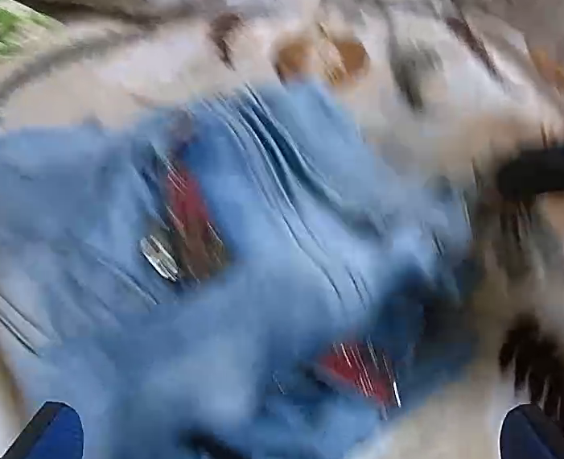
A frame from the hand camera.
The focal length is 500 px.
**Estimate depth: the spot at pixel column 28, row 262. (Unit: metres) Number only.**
0.183

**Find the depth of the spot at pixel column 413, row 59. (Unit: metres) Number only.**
0.533

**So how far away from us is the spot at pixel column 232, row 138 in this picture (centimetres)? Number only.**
25.2

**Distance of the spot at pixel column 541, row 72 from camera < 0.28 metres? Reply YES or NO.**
NO.

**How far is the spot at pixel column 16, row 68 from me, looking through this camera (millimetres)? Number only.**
423

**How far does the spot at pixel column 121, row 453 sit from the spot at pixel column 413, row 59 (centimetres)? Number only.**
51.9

